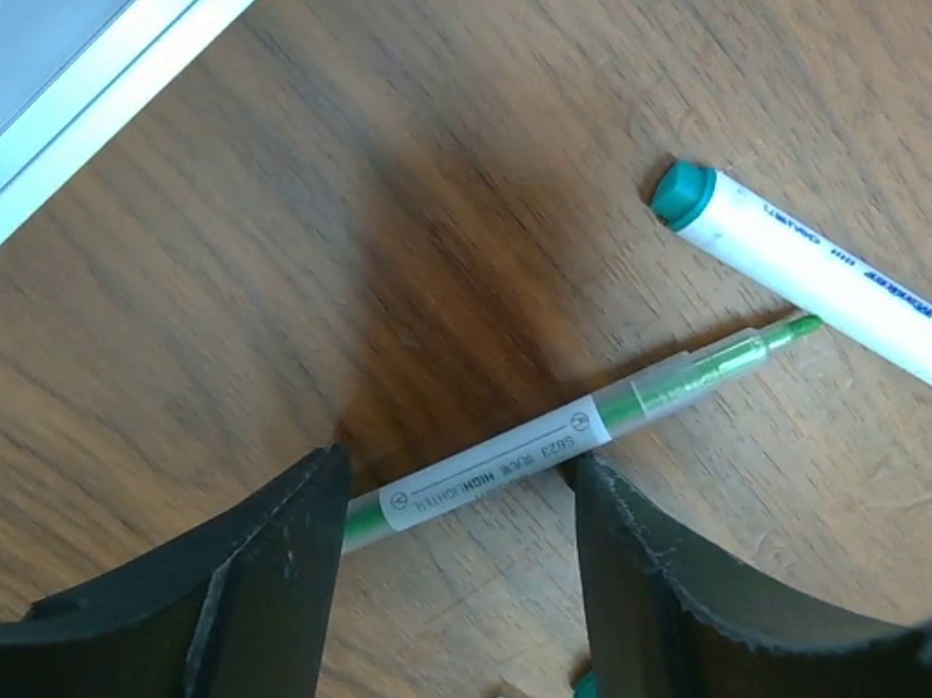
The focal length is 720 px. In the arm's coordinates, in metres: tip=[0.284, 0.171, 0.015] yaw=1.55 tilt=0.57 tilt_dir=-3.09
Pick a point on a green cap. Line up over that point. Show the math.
Green cap: pixel (684, 188)
Where the gripper would land: (458, 468)
Gap right in the picture ~ 0.041 m
Gap up in the picture ~ 0.058 m
Picture right, in the arm's axes = (cos(yaw), sin(yaw)) = (cos(1.55), sin(1.55)) = (0.021, 1.000)
Picture up, in the arm's axes = (-sin(yaw), cos(yaw)) = (-1.000, 0.021)
Move = gap right * picture right + gap up * picture up = 0.041 * (0.021, 1.000) + 0.058 * (-1.000, 0.021) = (-0.057, 0.042) m
Goal = tip + move = (0.284, 0.171) + (-0.057, 0.042) = (0.227, 0.213) m
Distance to move = sqrt((-0.057)**2 + 0.042**2) = 0.071 m
Lined up before the move (within 0.02 m)? 0.071 >= 0.02, so no
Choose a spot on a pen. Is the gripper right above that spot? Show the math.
Pen: pixel (656, 391)
Where the gripper would land: (458, 468)
Gap right in the picture ~ 0.040 m
Gap up in the picture ~ 0.019 m
Picture right, in the arm's axes = (cos(yaw), sin(yaw)) = (cos(1.55), sin(1.55)) = (0.021, 1.000)
Picture up, in the arm's axes = (-sin(yaw), cos(yaw)) = (-1.000, 0.021)
Move = gap right * picture right + gap up * picture up = 0.040 * (0.021, 1.000) + 0.019 * (-1.000, 0.021) = (-0.018, 0.040) m
Goal = tip + move = (0.284, 0.171) + (-0.018, 0.040) = (0.266, 0.211) m
Distance to move = sqrt((-0.018)**2 + 0.040**2) = 0.044 m
Lined up (within 0.02 m)? 0.044 >= 0.02, so no
